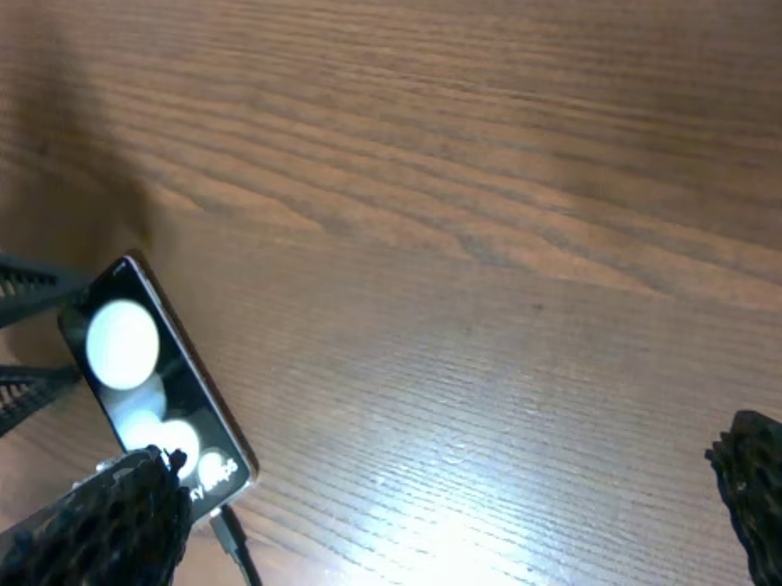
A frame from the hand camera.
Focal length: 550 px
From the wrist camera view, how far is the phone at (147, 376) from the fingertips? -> The gap is 29.3 cm.
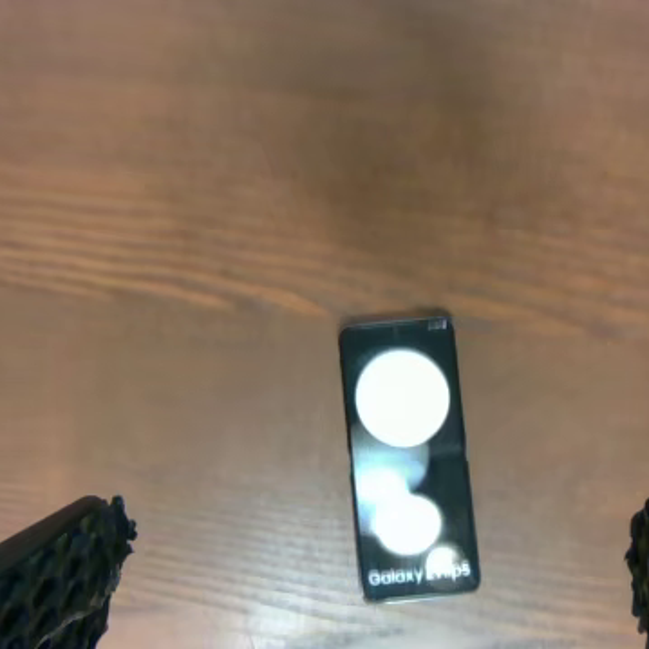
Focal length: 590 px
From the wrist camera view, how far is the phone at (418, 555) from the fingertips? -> The gap is 26.5 cm.
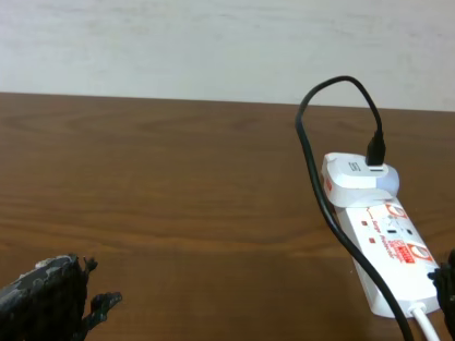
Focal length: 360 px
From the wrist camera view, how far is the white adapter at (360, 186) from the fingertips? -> The gap is 25.9 cm.
